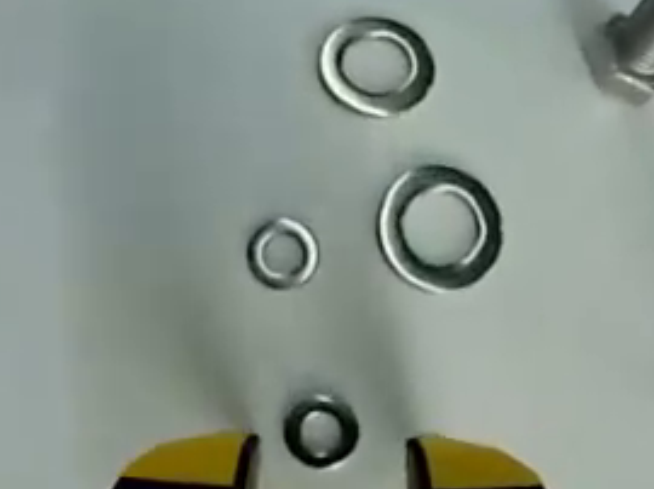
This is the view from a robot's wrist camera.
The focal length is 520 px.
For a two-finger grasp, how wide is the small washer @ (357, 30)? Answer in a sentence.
It measures about 3.5 centimeters.
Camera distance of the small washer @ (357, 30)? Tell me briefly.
15.7 centimeters, roughly.
